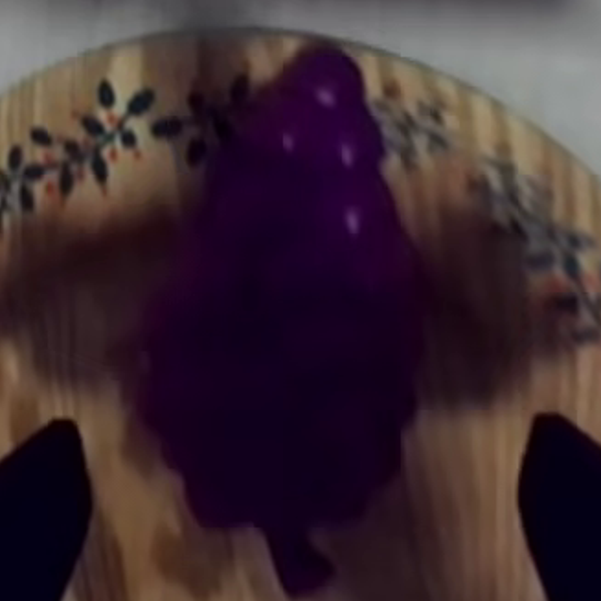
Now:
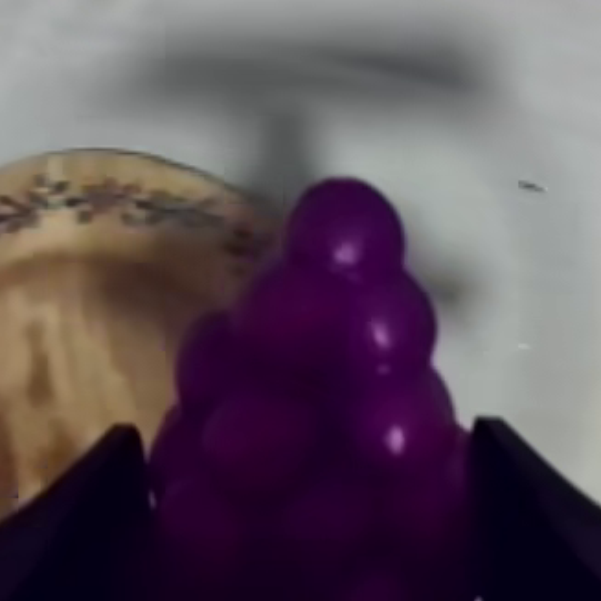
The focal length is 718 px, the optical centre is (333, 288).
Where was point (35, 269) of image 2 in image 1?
[113, 249]
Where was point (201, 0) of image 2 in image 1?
out of view
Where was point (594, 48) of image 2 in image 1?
out of view
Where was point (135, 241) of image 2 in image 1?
hidden
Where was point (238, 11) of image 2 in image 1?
out of view
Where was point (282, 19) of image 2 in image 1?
out of view
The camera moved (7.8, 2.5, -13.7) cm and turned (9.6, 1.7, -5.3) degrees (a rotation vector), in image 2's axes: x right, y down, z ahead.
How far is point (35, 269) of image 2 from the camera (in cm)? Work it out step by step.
Match in image 1: (113, 249)
Lens distortion: too large to triangulate
Estimated depth ≈ 32.7 cm
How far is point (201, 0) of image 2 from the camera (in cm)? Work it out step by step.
Match in image 1: out of view, so can't triangulate
Estimated depth ≈ 31.7 cm
